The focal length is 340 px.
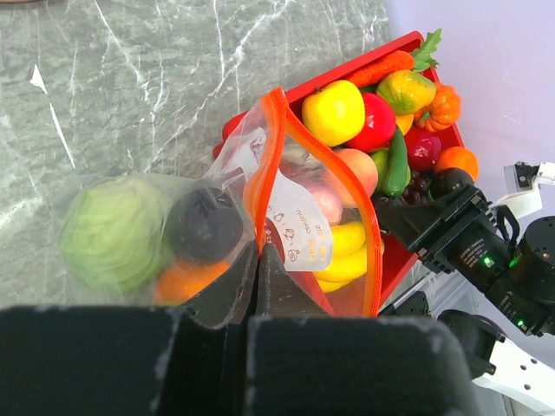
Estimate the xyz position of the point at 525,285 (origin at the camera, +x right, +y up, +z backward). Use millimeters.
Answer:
(225, -68, -303)

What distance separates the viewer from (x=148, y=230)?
267 millimetres

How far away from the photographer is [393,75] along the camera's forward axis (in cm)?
48.1

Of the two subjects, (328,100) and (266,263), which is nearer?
(266,263)

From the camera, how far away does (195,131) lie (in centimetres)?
39.7

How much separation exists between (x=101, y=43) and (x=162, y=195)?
0.626 ft

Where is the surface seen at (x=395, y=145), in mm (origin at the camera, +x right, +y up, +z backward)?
(169, 92, -479)

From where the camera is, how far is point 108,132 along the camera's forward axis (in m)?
0.343

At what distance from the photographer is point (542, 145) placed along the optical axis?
22.13 inches

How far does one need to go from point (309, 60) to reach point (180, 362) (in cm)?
53.9

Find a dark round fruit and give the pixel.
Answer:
[204,225]

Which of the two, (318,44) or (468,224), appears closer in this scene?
(468,224)

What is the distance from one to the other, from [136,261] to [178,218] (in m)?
0.046

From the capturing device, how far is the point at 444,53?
626 millimetres

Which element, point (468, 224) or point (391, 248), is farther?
point (391, 248)

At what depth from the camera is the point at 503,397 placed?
750 millimetres

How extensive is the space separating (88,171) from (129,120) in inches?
2.72

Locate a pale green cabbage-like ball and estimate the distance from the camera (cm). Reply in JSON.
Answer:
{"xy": [113, 230], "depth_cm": 25.4}

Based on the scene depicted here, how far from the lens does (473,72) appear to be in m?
0.602
